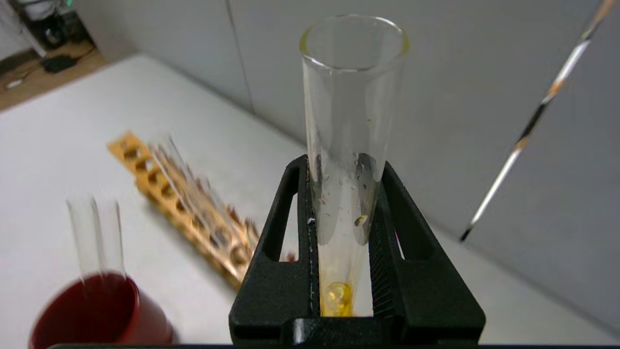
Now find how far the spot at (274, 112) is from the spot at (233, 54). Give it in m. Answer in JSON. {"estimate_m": 0.110}
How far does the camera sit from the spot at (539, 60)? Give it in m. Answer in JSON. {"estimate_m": 0.217}
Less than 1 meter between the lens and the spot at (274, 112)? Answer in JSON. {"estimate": true}
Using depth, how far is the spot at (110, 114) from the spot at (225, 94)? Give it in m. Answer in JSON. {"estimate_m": 0.221}
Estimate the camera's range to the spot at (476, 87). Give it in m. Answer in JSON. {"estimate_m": 0.259}
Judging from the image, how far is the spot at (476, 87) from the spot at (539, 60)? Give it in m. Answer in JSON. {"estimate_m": 0.048}
